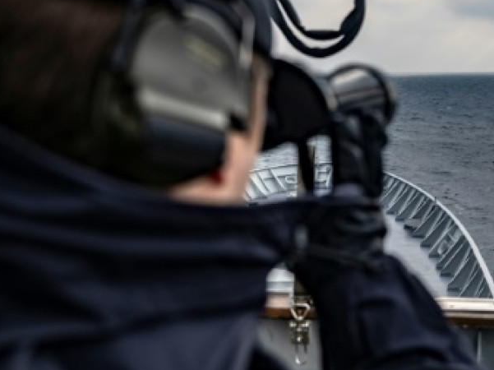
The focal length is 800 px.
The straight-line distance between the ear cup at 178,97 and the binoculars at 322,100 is 31.3 centimetres.
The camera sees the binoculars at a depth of 81.8 centimetres.
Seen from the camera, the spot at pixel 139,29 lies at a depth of 51.1 centimetres.
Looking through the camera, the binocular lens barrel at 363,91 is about 91.7 centimetres away.
